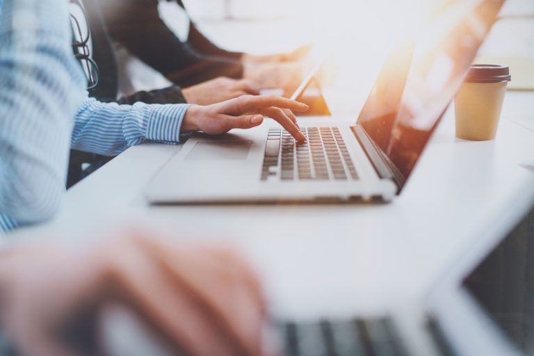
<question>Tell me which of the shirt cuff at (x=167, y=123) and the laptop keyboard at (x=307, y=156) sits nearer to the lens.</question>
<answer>The laptop keyboard</answer>
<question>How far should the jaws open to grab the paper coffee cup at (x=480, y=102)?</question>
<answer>7.1 cm</answer>
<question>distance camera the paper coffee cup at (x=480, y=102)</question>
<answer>77.1 cm</answer>
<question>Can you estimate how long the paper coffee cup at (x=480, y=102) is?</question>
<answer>11.7 cm</answer>
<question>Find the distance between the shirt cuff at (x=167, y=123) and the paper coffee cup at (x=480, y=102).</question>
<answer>47.7 cm</answer>
